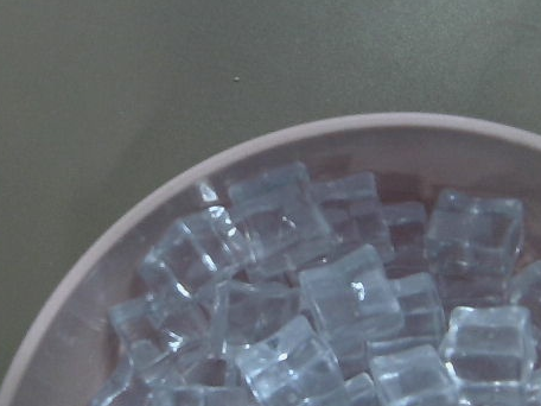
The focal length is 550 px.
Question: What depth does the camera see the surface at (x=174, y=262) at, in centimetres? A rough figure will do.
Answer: 17 centimetres

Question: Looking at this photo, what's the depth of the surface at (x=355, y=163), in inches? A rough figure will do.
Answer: 7 inches

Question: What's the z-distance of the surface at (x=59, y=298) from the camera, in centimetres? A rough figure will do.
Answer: 14 centimetres

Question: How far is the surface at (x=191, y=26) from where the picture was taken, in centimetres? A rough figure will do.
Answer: 23 centimetres

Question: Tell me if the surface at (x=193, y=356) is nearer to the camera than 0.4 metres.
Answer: yep

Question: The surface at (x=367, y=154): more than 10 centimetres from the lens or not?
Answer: yep

